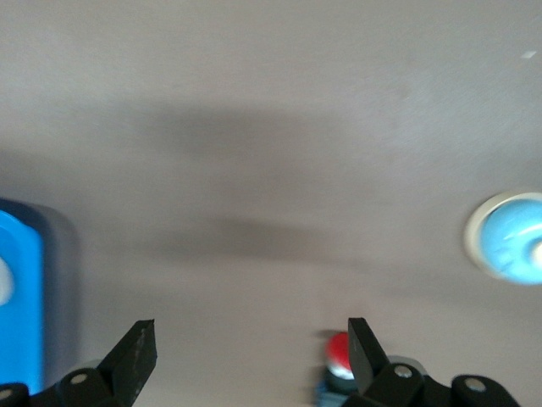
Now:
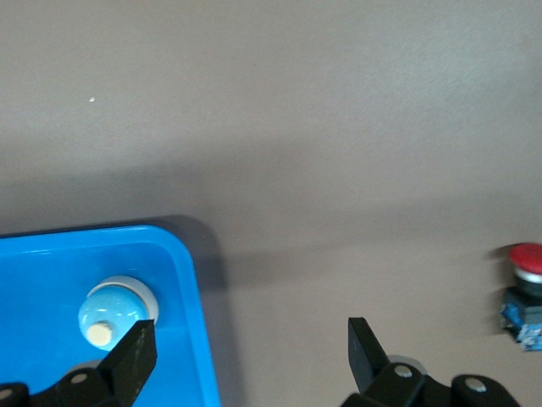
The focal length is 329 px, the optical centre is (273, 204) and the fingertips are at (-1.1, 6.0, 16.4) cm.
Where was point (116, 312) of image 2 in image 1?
out of view
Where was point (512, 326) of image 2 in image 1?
[314, 403]
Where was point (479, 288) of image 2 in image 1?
[303, 360]
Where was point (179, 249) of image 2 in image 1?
[26, 239]
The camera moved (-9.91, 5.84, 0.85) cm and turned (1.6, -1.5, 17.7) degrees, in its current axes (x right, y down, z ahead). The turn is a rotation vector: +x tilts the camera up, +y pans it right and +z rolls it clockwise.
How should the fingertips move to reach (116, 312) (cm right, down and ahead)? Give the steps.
Same point in image 1: out of view, so can't triangulate
Depth by eye: about 26.9 cm
Right of the camera = (x - centre x) * depth / focal length = (116 - 273) * 26.9 / 329 = -12.8 cm
Down from the camera = (y - centre y) * depth / focal length = (312 - 204) * 26.9 / 329 = 8.8 cm
From the fingertips = (right, down, depth) - fingertips = (-12.8, 8.8, 26.9) - (-1.1, 6.0, 16.4) = (-11.7, 2.8, 10.5) cm
Between the fingers? no
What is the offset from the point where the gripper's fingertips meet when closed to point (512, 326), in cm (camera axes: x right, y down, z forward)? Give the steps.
Same point in image 1: (314, 403)
Lens distortion: small
Corrected for the turn = (314, 403) rotated by (-1.6, 1.5, -17.7) degrees = (385, 393)
Shift in x = 385 - 512 = -127 px
Pixels from centre = 385 - 273 = 112 px
Depth = (focal length * move right - pixels from centre * move ahead) / shift = (329 * (-9.91) - 112 * 0.85) / (-127) = (-3260.39 - 95.2) / (-127) = -3355.59 / (-127) = 26.4 cm
Right of the camera: about 19.5 cm
Down from the camera: about 9.9 cm
From the fingertips = (right, down, depth) - fingertips = (19.5, 9.9, 26.4) - (-1.1, 6.0, 16.4) = (20.6, 3.9, 10.0) cm
Between the fingers? no
